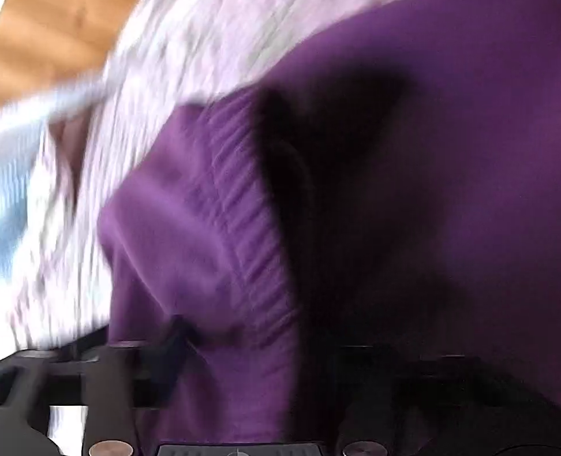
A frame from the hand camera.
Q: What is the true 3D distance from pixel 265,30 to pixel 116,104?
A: 28.9 centimeters.
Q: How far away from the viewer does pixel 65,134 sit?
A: 55.6 centimeters.
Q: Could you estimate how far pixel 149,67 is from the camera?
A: 42.5 centimeters.
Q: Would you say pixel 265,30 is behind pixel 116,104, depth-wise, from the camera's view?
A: No.
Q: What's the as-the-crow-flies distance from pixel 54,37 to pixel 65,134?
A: 15.1 centimeters.
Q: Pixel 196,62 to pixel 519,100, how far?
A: 27.6 centimeters.
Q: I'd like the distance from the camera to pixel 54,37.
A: 45.4 centimeters.
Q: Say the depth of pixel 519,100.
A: 11.4 centimeters.
